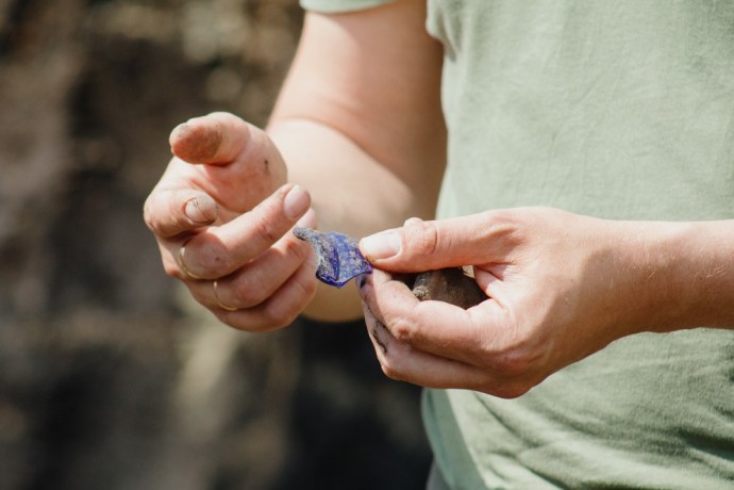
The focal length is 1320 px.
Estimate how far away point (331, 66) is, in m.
0.751
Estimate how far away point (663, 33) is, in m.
0.610
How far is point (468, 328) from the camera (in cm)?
53.9
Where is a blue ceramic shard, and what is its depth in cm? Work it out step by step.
Position in the image: (335, 256)
Edges: (296, 227), (357, 275)
Size in pixels = √((357 - 296)² + (275 - 227)²) = 78 px
True size ≈ 3.4 cm
Depth = focal length × true size / size in pixels = 1320 × 3.4 / 78 = 57.5 cm
